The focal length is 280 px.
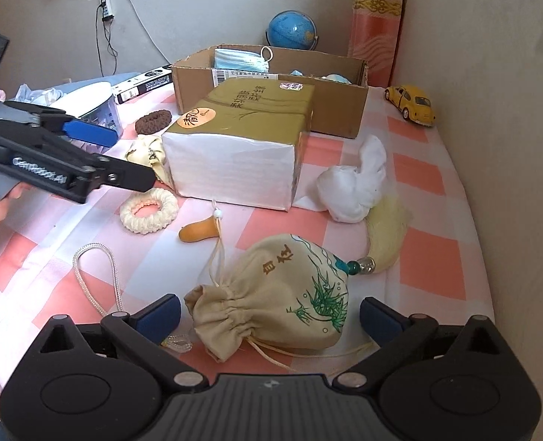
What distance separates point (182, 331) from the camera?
0.137 metres

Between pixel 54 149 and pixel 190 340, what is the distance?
0.131 m

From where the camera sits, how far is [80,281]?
0.156 meters

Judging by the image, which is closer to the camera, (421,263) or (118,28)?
(421,263)

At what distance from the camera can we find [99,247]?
0.179 meters

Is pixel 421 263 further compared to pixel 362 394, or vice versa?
pixel 421 263

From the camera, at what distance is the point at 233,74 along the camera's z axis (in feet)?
0.889

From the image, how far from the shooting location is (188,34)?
1151 mm

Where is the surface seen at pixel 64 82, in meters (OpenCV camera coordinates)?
(-1.528, -1.052, 1.438)

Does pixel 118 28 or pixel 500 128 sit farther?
pixel 118 28

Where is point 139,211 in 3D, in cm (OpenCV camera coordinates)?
(-10.7, -0.8, 20.7)

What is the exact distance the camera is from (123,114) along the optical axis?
1.187 feet

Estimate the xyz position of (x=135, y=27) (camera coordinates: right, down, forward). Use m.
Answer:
(-0.761, -1.095, 1.137)

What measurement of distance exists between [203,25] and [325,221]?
4.560 ft

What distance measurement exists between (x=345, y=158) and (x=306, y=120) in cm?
6.7

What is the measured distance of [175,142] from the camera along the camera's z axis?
18.2 centimetres

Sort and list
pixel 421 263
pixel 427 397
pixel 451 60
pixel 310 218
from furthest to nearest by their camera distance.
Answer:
pixel 451 60 > pixel 310 218 > pixel 421 263 > pixel 427 397

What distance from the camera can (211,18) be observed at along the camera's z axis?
1.076 m

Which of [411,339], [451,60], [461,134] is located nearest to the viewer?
[411,339]

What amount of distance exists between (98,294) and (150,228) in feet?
0.201

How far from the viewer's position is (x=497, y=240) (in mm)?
172

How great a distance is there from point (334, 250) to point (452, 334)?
113 mm

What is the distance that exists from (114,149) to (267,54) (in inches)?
9.96
